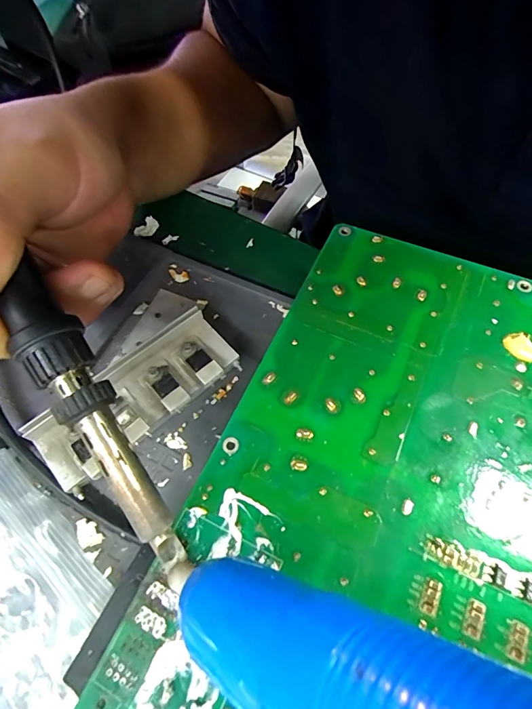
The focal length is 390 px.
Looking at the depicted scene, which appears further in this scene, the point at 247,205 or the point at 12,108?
the point at 247,205

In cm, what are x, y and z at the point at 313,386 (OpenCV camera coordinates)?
(1.9, 1.3, 15.5)

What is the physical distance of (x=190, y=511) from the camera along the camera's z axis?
13.7 cm

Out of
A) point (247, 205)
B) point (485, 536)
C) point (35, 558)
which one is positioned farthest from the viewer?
point (247, 205)

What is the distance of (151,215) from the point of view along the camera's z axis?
0.765 ft

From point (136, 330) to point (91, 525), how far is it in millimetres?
94

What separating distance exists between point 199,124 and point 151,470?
20.5 centimetres

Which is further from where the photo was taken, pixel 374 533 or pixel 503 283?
pixel 503 283

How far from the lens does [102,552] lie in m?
0.158

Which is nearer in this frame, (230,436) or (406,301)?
(230,436)

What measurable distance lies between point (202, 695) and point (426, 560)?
0.255 ft

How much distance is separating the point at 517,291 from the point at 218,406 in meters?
0.142

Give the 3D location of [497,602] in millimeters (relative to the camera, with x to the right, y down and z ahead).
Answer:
(70, 75, 118)

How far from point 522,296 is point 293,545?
0.460ft

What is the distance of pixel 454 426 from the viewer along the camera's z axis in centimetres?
14.4

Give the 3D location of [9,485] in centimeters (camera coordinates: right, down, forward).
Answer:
(-10.9, 5.6, 16.6)

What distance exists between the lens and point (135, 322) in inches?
8.13

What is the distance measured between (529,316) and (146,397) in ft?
0.546

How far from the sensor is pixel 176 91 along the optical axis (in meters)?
0.229

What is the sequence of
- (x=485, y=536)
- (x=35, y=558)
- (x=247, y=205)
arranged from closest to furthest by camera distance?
(x=485, y=536) → (x=35, y=558) → (x=247, y=205)

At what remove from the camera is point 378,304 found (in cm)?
17.1

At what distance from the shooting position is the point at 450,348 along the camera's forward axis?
15.9 centimetres

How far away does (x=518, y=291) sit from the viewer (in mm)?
170
